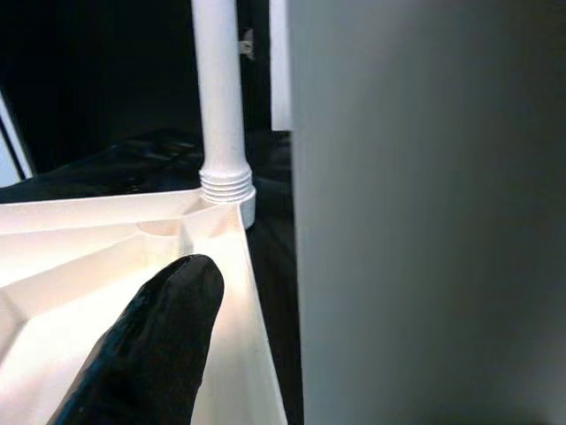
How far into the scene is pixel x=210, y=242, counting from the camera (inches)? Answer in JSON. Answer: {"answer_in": 11.1}
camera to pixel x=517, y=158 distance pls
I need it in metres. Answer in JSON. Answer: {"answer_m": 0.069}
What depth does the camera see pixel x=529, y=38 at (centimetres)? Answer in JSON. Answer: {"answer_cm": 6.7}
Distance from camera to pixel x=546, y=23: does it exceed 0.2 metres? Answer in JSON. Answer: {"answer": false}
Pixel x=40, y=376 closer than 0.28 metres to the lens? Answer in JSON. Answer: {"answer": true}
